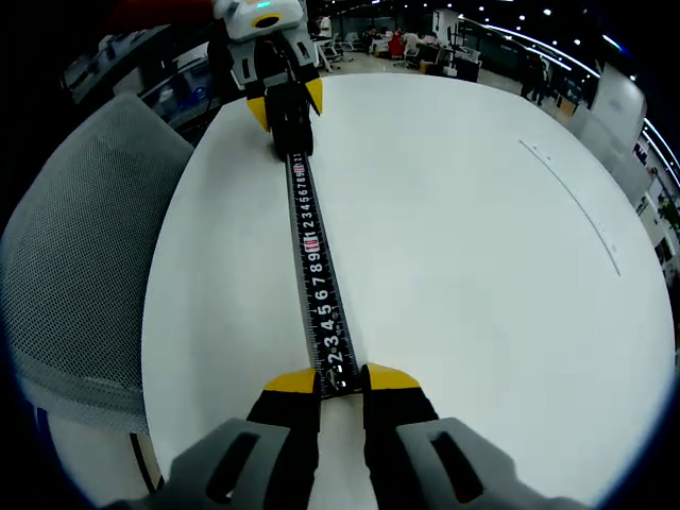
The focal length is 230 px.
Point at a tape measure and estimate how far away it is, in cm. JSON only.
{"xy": [329, 342], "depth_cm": 12.5}
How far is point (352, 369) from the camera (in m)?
0.115
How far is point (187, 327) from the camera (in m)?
0.145
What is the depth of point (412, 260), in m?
0.164
